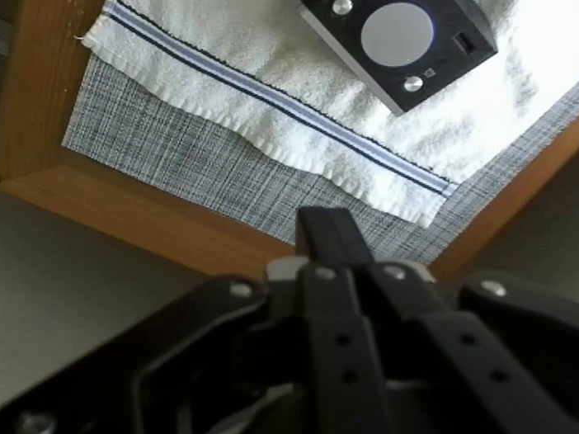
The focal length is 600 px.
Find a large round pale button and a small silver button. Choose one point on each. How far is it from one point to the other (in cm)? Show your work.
Large round pale button: pixel (397, 34), depth ≈ 34.0 cm
Small silver button: pixel (342, 5), depth ≈ 33.8 cm
Difference in the image plane ≈ 3.5 cm
Depth difference = 34.0 - 33.8 = 0.2 cm
Distance = √(difference in the image plane² + depth difference²) = √(3.5² + 0.2²) = 3.5 cm
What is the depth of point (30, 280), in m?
0.767
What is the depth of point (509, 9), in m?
0.384
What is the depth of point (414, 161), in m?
0.468
